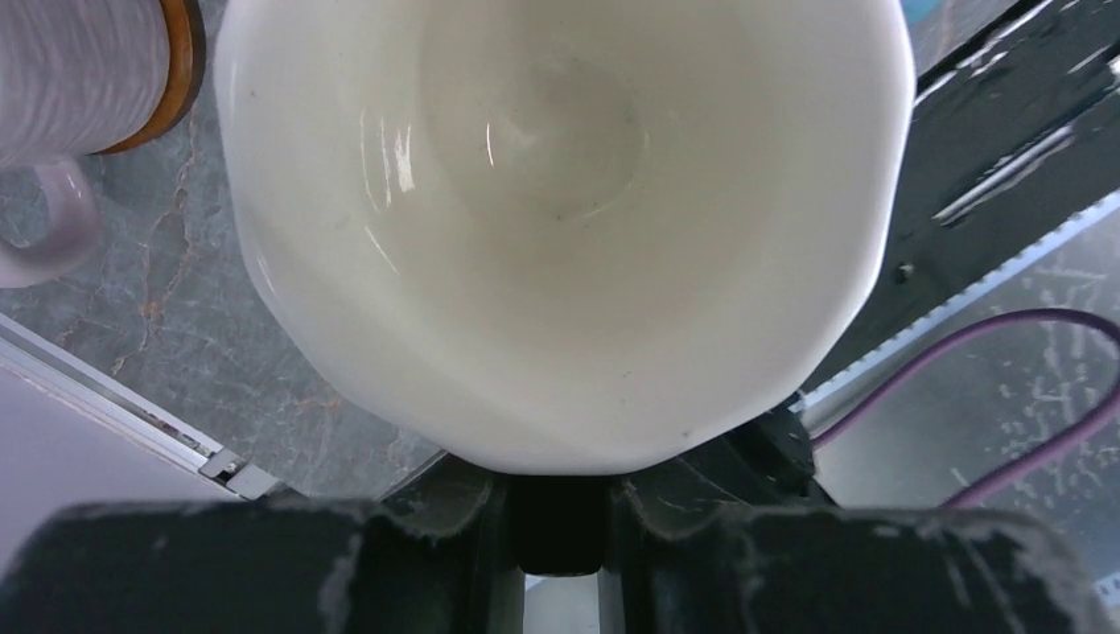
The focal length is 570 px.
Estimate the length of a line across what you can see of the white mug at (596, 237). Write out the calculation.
Actual span ≈ 8.5 cm
Edge pixels: (239, 237), (884, 237)
Span in the image = 884 − 239 = 645 px
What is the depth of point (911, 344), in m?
0.335
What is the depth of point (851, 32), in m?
0.067
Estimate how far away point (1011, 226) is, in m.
0.301
